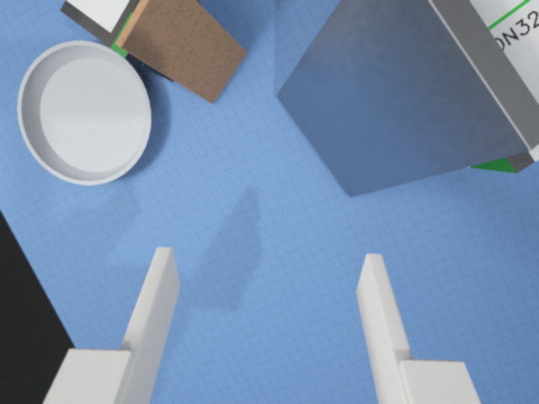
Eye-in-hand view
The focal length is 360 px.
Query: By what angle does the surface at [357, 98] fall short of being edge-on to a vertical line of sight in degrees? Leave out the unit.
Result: 25
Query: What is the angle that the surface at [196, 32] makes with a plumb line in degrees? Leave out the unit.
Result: 22
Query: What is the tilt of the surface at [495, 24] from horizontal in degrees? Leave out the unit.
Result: 0
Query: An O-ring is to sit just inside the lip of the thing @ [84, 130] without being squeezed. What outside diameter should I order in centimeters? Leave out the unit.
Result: 10.2
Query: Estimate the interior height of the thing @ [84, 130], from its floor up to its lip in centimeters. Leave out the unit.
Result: 1.2
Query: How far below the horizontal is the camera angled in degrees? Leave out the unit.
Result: 80
